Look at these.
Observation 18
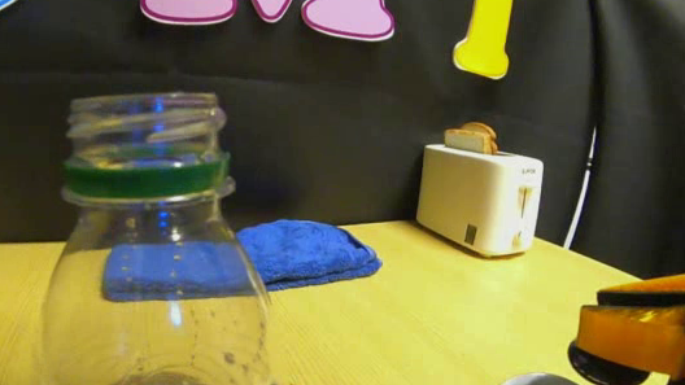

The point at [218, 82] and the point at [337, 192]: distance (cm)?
around 26.3 cm
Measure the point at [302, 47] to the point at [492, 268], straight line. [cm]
around 41.8 cm
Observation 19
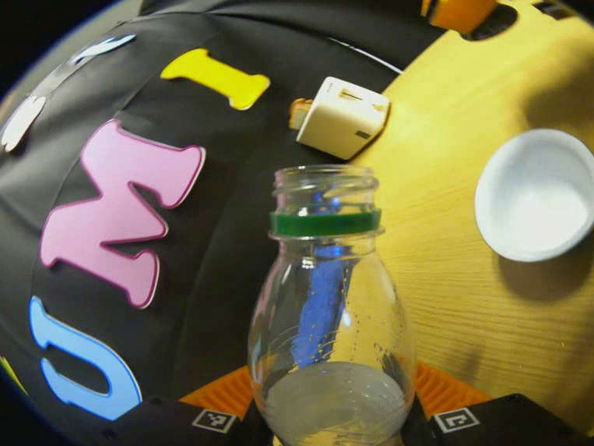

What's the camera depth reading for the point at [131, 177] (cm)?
around 42.5 cm
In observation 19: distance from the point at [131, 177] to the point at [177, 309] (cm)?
around 31.0 cm
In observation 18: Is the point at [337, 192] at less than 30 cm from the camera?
no
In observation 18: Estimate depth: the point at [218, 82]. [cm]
around 48.1 cm
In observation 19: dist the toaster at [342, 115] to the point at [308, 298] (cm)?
around 44.6 cm
